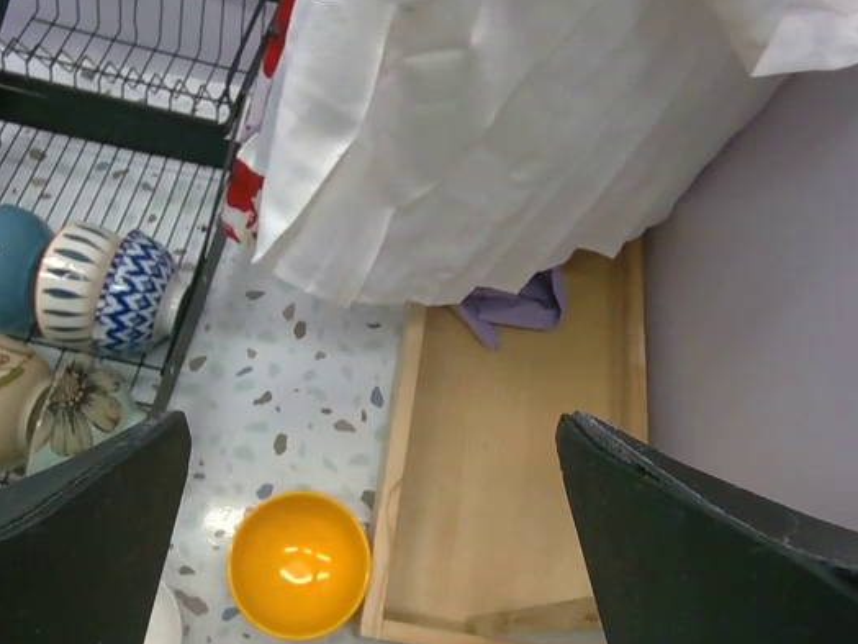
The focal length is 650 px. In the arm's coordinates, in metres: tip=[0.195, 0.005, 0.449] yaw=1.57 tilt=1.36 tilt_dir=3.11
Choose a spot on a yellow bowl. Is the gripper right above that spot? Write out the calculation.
Yellow bowl: at (300, 554)
Going straight down, the gripper lands at: (317, 603)
Offset right in the image ≈ -0.015 m
Offset up in the image ≈ 0.038 m
Image right, in the arm's axes = (cos(yaw), sin(yaw)) = (cos(1.57), sin(1.57)) = (0.001, 1.000)
Image up, in the arm's axes = (-sin(yaw), cos(yaw)) = (-1.000, 0.001)
Move = offset right × image right + offset up × image up = -0.015 × (0.001, 1.000) + 0.038 × (-1.000, 0.001) = (-0.038, -0.015) m
New position = tip + move = (0.195, 0.005) + (-0.038, -0.015) = (0.157, -0.010) m
Distance to move = √((-0.038)² + (-0.015)²) = 0.041 m
Lined up (within 0.02 m)? 0.041 ≥ 0.02, so no
